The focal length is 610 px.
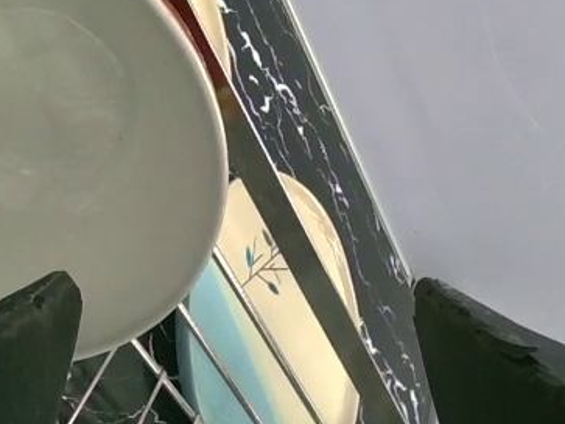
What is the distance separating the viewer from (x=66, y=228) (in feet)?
0.545

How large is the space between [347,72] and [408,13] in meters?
0.081

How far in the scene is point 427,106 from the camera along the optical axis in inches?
23.84

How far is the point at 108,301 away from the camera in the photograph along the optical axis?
0.525ft

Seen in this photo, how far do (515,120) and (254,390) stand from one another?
387mm

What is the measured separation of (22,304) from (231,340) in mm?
236

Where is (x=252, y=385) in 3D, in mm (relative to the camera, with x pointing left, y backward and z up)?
(18, -354, -101)

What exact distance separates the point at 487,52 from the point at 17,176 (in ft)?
1.603

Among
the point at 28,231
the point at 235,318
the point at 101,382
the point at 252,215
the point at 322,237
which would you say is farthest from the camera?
the point at 322,237

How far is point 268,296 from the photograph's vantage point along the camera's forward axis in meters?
0.384

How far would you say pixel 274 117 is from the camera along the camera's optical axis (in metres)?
0.443

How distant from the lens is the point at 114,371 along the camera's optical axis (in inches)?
10.73

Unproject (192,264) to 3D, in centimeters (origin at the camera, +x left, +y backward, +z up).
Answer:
(2.3, -15.1, -1.3)

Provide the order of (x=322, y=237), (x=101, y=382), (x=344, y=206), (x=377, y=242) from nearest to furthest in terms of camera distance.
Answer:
(x=101, y=382) → (x=322, y=237) → (x=344, y=206) → (x=377, y=242)

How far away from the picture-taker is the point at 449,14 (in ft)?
1.786

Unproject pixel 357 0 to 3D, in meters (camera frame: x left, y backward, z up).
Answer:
(-0.068, -0.557, 0.193)

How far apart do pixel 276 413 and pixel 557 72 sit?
0.396 m

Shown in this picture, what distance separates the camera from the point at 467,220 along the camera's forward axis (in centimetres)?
68.0

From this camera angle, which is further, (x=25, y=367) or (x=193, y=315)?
(x=193, y=315)

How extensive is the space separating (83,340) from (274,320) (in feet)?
0.775

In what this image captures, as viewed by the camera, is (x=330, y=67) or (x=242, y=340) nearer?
(x=242, y=340)

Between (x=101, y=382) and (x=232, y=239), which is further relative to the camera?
(x=232, y=239)

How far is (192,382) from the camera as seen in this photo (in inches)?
11.98
